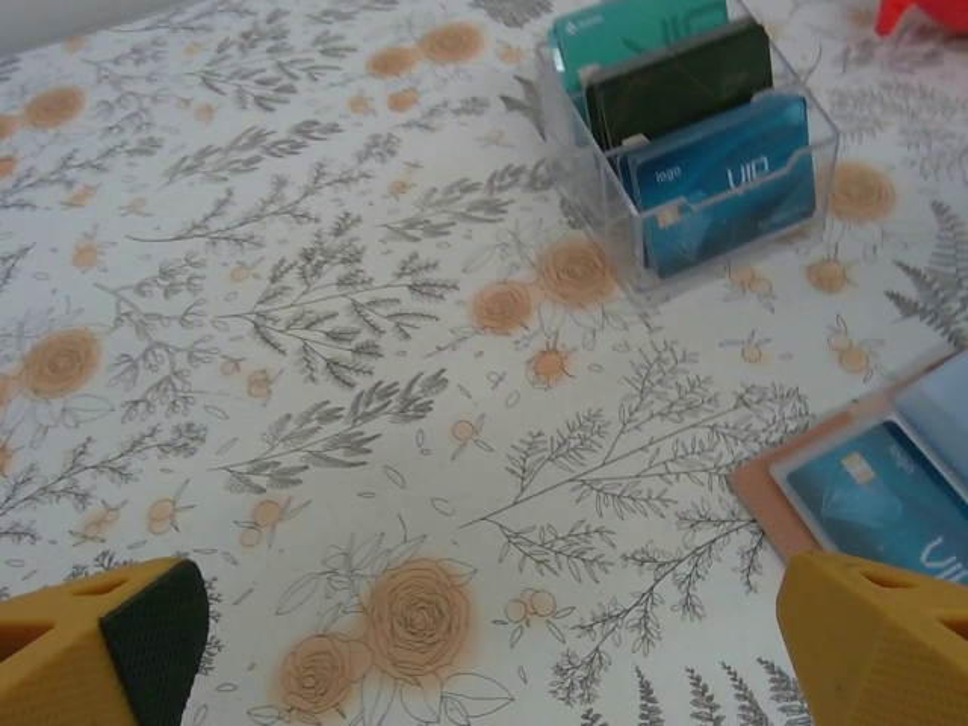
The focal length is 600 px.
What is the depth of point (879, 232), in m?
0.29
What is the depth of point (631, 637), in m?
0.22
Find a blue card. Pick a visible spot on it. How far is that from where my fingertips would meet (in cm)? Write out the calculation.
Where the fingertips would meet: at (489, 585), depth ≈ 9.3 cm
Blue card: at (723, 182), depth ≈ 26.6 cm
Forward = object depth - fingertip depth = 26.6 - 9.3 = 17.3 cm
Right of the fingertips ≈ 10.9 cm
Down from the fingertips ≈ -11.6 cm
Total distance = sqrt(forward^2 + right^2 + down^2) = sqrt(17.3^2 + 10.9^2 + (-11.6)^2) = 23.5 cm
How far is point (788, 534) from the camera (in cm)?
22.5
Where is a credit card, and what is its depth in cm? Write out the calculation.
Location: (707, 74)
Opposite edges: (666, 47), (693, 122)
Span in the image = sqrt((693 - 666)^2 + (122 - 47)^2) = 80 px
Real span ≈ 3.5 cm
Distance from the camera = focal length * real span / span in the image = 600 * 3.5 / 80 = 26.2 cm
